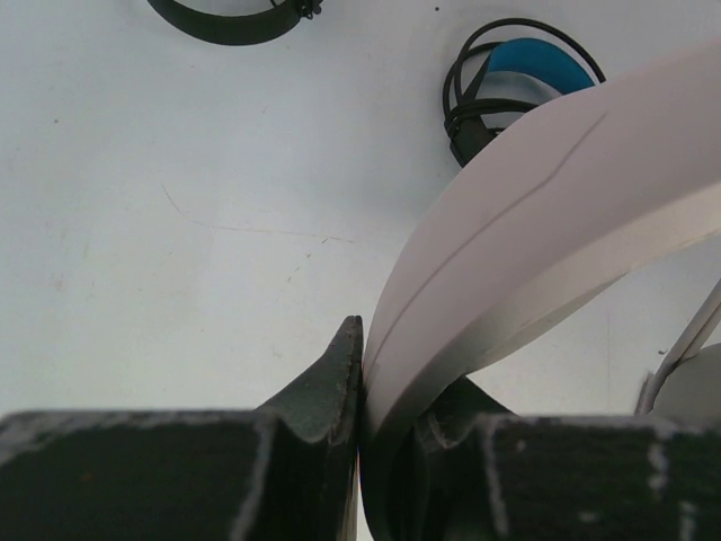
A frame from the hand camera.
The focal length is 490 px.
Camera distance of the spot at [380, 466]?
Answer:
90 millimeters
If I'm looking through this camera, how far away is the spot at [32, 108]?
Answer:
395 millimeters
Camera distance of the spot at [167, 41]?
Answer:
425 millimeters
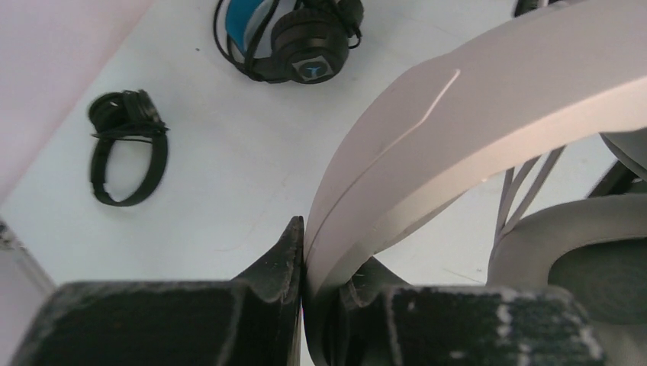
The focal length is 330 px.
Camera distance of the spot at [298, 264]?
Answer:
92 millimeters
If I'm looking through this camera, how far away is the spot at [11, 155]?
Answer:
545 millimeters
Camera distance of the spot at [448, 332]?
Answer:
32 millimeters
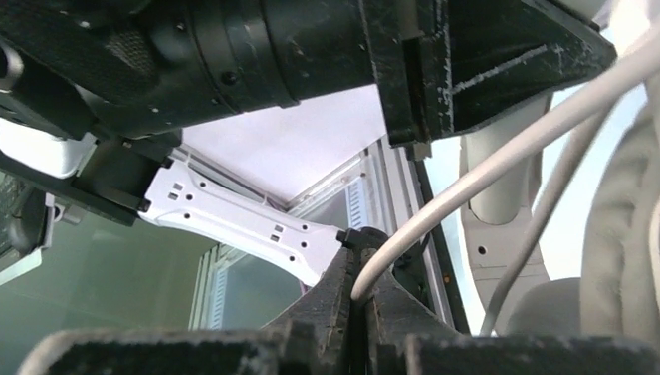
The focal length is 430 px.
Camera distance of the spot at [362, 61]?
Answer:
153 millimeters
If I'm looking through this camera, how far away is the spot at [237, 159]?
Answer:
776 millimeters
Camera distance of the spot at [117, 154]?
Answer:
420 millimeters
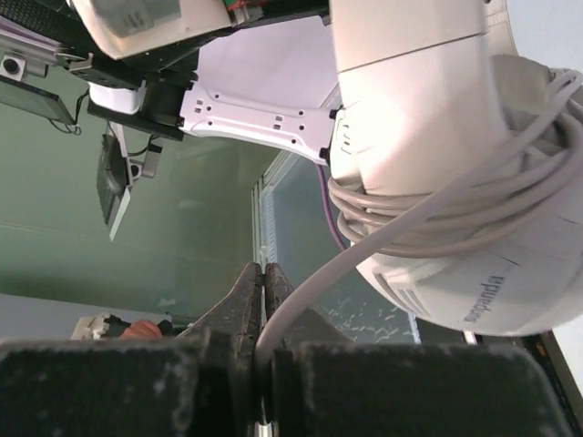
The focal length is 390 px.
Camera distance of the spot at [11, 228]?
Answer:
1423 millimeters
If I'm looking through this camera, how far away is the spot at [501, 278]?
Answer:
136 millimeters
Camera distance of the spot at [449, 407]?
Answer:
31 millimeters
